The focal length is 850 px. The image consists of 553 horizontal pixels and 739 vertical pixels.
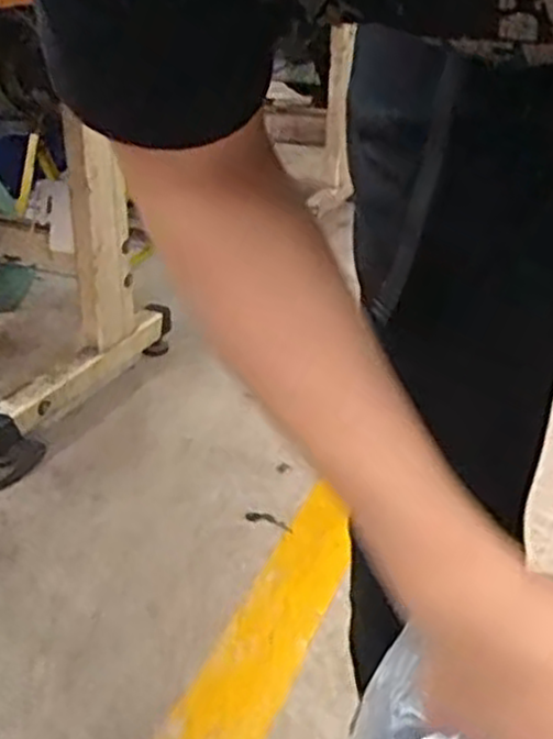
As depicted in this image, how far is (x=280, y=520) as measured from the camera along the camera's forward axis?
1229mm

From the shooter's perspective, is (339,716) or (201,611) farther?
(201,611)

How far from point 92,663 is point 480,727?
0.73 metres

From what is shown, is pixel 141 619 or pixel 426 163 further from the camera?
pixel 141 619

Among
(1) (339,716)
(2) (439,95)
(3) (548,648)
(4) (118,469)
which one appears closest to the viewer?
(3) (548,648)

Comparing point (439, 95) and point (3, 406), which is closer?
point (439, 95)

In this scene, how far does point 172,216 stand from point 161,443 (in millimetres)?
1048

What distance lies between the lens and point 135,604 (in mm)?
1087

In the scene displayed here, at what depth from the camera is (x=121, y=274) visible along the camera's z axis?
4.944ft

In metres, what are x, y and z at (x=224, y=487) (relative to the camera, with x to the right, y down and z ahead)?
(-0.082, 0.182, 1.306)

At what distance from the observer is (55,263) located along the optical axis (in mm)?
1651

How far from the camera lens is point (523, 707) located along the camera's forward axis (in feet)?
1.20

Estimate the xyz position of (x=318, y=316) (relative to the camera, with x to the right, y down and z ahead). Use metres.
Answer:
(0.018, -0.024, 0.379)

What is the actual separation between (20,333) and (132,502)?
0.70 meters

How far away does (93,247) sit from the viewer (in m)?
1.41

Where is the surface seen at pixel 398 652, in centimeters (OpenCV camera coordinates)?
(7.4, 17.6, 54.3)

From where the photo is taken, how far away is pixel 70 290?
1949 mm

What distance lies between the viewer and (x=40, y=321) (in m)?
1.85

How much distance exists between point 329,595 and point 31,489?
499 mm

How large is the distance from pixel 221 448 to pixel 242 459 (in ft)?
0.14

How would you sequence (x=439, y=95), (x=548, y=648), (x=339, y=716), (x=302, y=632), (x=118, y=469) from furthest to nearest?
1. (x=118, y=469)
2. (x=302, y=632)
3. (x=339, y=716)
4. (x=439, y=95)
5. (x=548, y=648)

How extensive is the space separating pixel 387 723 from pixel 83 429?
1.09 metres

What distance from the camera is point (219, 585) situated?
3.668 ft
